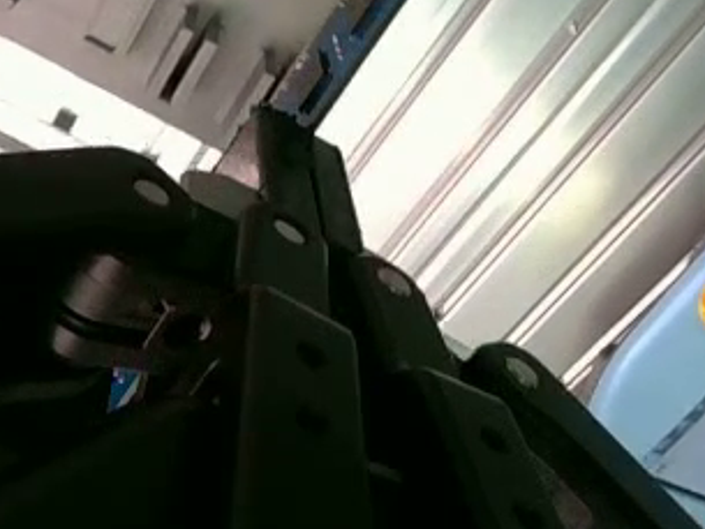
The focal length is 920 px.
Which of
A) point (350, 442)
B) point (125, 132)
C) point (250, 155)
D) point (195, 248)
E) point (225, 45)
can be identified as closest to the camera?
point (350, 442)

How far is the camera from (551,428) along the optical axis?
0.122 metres

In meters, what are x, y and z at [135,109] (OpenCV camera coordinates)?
(-0.093, -0.067, 0.384)

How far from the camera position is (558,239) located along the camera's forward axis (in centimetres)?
43.5

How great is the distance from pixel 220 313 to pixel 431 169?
31.2 centimetres

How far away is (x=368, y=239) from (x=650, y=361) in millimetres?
134

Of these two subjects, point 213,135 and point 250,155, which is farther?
point 213,135

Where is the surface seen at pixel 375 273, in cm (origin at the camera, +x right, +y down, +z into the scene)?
(0.3, 0.1, 13.4)

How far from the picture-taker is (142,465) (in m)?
0.080

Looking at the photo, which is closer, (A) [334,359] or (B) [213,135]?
(A) [334,359]

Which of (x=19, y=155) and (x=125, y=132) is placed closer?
(x=19, y=155)

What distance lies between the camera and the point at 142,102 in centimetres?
37.7

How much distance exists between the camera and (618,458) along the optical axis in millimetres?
123

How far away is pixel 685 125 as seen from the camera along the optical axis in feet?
1.342

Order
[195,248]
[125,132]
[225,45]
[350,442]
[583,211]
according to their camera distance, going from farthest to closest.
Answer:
1. [583,211]
2. [125,132]
3. [225,45]
4. [195,248]
5. [350,442]

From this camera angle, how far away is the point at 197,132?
0.387 metres

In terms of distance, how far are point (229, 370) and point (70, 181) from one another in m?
0.032

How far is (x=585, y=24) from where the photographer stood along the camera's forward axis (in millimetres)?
381

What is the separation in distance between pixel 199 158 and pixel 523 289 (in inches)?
6.52

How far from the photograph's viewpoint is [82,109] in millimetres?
382

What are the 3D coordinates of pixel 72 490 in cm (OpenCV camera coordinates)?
(-2.3, 1.9, 7.4)

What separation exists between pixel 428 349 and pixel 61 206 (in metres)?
0.051

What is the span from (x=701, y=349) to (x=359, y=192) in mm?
162
